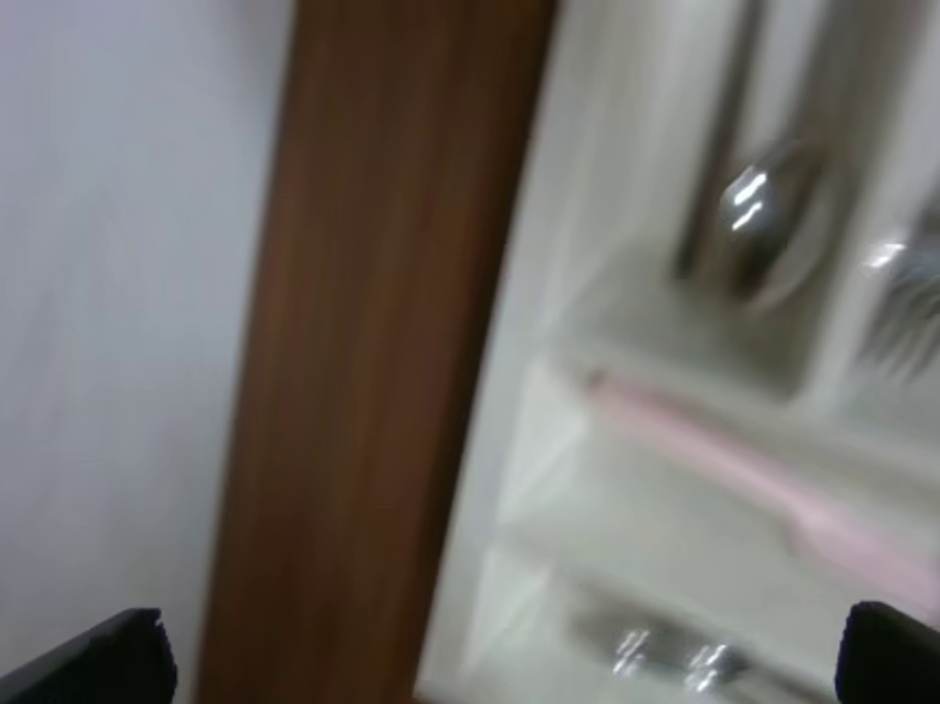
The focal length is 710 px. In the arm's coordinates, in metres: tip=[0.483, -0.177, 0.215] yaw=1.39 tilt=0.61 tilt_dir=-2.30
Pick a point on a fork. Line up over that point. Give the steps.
Fork: at (936, 258)
Where the gripper would land: (768, 430)
Offset right in the image ≈ 0.044 m
Offset up in the image ≈ 0.059 m
Image right, in the arm's axes = (cos(yaw), sin(yaw)) = (cos(1.39), sin(1.39)) = (0.180, 0.984)
Image up, in the arm's axes = (-sin(yaw), cos(yaw)) = (-0.984, 0.180)
Move = offset right × image right + offset up × image up = 0.044 × (0.180, 0.984) + 0.059 × (-0.984, 0.180) = (-0.050, 0.054) m
New position = tip + move = (0.483, -0.177) + (-0.050, 0.054) = (0.433, -0.123) m
Length of the move = √((-0.050)² + 0.054²) = 0.074 m
Lined up before the move (within 0.02 m)? 0.074 ≥ 0.02, so no
